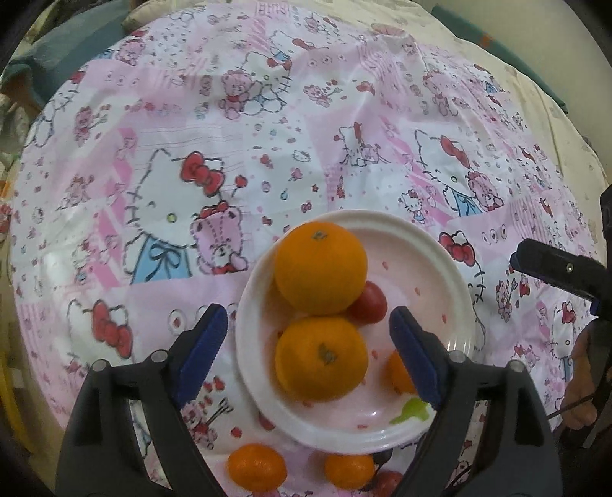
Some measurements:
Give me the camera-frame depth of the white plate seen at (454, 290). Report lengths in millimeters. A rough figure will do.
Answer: ~183 mm.
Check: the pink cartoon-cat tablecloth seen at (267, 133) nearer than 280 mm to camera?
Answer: Yes.
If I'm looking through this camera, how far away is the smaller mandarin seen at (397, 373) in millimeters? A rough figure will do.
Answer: ~143 mm.
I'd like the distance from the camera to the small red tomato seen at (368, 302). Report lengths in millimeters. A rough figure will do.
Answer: ~167 mm.
